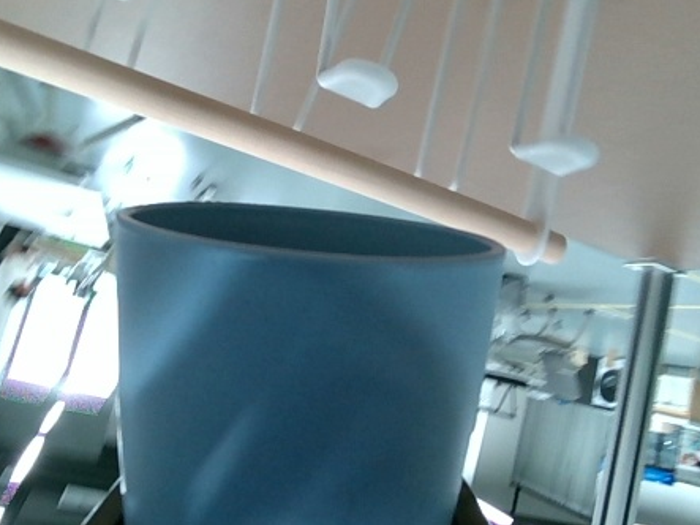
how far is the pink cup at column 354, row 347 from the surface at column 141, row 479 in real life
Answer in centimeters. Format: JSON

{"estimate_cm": null}

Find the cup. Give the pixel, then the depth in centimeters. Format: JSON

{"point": [299, 410], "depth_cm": 9.3}

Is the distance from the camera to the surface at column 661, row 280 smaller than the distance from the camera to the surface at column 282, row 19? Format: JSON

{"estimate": false}

